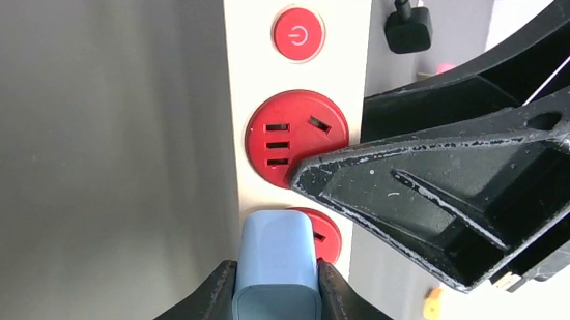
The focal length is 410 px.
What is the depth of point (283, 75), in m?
0.125
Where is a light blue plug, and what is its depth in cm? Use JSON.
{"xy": [277, 294], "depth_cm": 12.0}
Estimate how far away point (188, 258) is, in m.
0.198
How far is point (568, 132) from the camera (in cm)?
11.1
